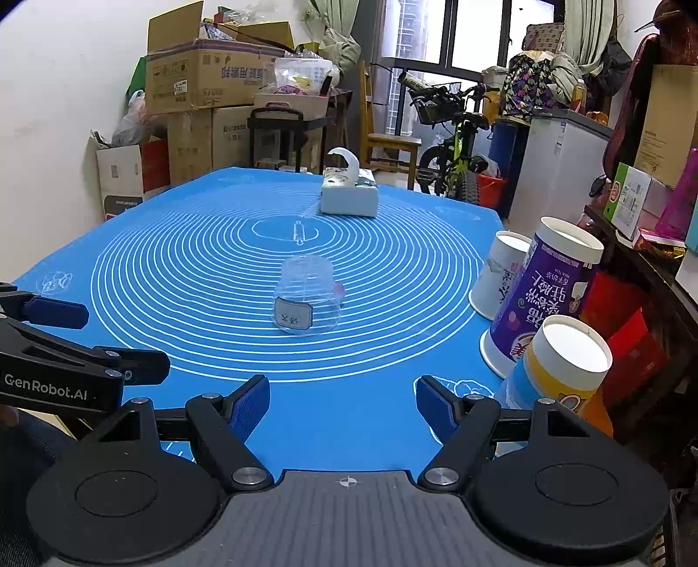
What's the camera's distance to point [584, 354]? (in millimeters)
Around 144 millimeters.
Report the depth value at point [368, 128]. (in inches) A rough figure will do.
Around 74 inches.
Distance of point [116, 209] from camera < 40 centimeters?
No.
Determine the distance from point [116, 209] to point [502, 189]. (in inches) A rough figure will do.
Around 85 inches.
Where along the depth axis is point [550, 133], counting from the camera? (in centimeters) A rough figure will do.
Around 114 centimeters.
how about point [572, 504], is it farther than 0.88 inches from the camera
Yes.
